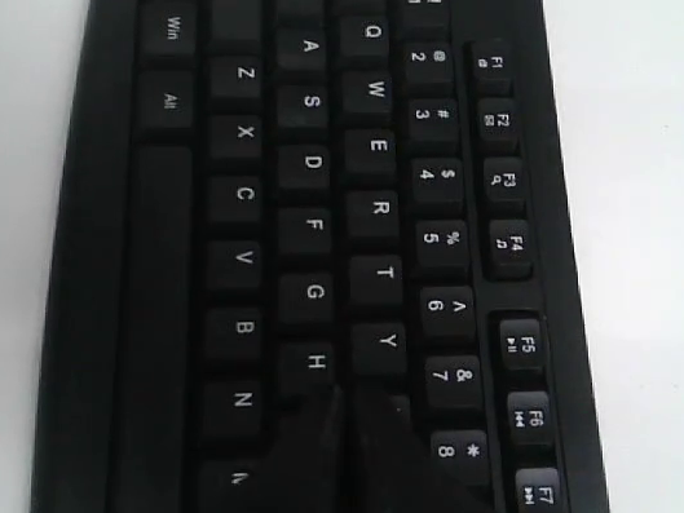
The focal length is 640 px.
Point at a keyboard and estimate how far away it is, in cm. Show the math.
Pixel: (312, 188)
Endpoints: (48, 311), (575, 268)
Size in the image = √((575 − 48)² + (311 − 268)²) = 529 px
Actual size ≈ 14.4 cm
Depth = focal length × actual size ÷ size in the image = 640 × 14.4 ÷ 529 = 17.4 cm
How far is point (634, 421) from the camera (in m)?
0.191
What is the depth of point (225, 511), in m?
0.074
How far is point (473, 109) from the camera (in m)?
0.187
